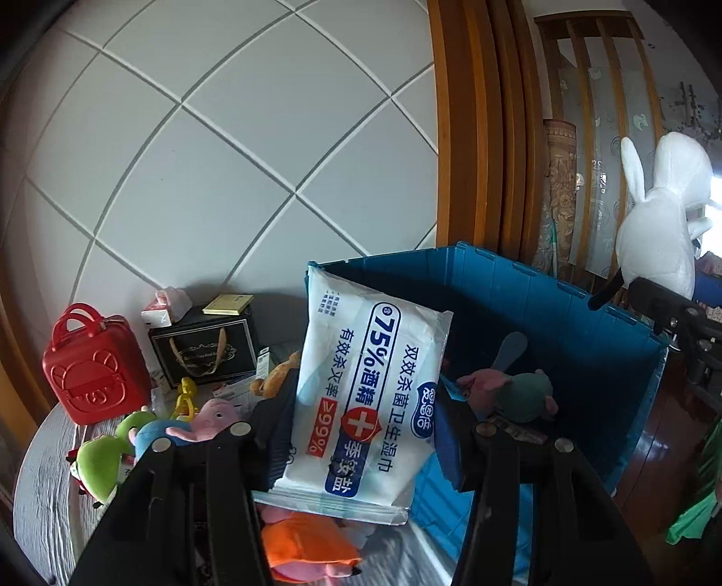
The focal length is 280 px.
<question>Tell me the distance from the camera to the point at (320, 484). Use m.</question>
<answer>Around 0.083 metres.</answer>
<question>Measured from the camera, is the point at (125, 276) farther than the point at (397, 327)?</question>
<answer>Yes.</answer>
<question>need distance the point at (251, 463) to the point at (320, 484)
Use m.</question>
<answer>Around 0.033 metres.</answer>
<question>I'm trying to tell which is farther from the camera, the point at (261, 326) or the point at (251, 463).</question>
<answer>The point at (261, 326).</answer>
